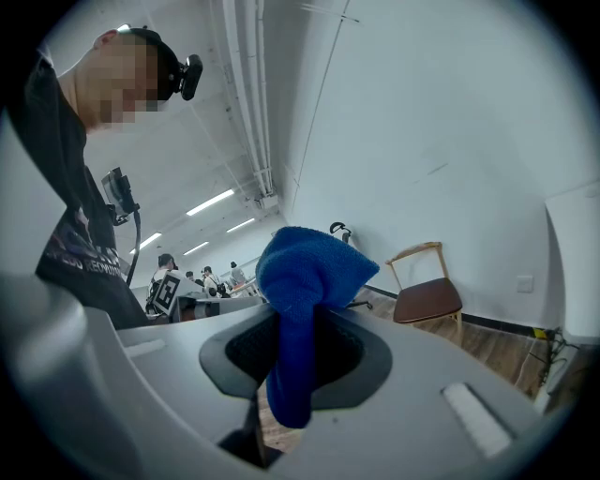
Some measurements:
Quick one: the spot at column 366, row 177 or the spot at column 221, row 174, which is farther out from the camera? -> The spot at column 221, row 174 is further.
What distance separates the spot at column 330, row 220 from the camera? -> Depth: 2.21 m.
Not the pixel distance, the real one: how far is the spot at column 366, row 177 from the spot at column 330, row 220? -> About 1.15 m, straight-line.
